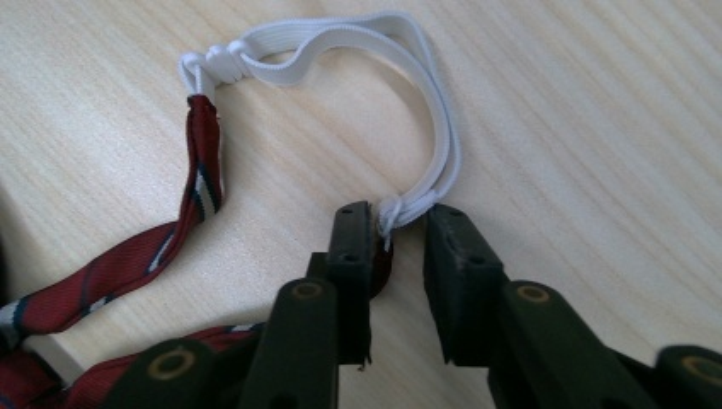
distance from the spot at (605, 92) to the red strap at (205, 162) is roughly 12 cm
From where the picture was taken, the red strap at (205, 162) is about 10 cm away.
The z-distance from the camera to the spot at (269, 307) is 11 cm.
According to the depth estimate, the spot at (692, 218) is 11 cm from the camera.
